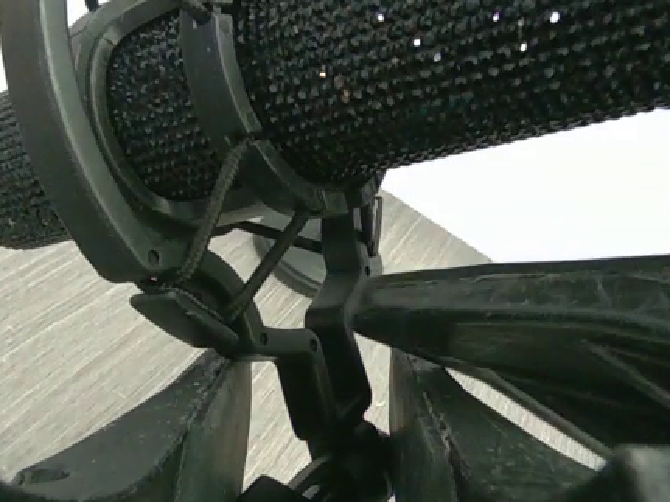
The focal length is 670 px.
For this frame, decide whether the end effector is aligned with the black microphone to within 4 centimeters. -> no
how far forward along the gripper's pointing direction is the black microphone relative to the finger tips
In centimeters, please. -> 1.0 centimeters
